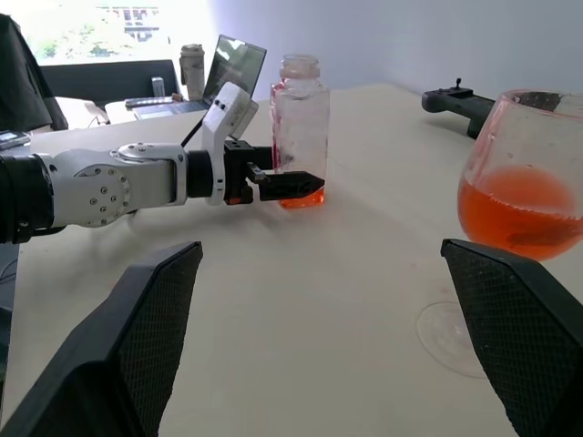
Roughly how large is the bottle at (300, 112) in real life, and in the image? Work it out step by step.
Real size: about 11.7 cm
Opposite edges: (300, 55), (300, 170)
Apparent size = 170 - 55 = 115 px
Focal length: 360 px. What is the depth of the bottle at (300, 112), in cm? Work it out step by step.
Depth = focal length * real size / apparent size = 360 * 11.7 / 115 = 36.6 cm
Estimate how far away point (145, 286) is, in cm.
7.1
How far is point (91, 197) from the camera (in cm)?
29.6
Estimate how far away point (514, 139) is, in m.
0.185
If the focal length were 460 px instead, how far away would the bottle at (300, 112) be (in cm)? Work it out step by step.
Depth = focal length * real size / apparent size = 460 * 11.7 / 115 = 46.8 cm
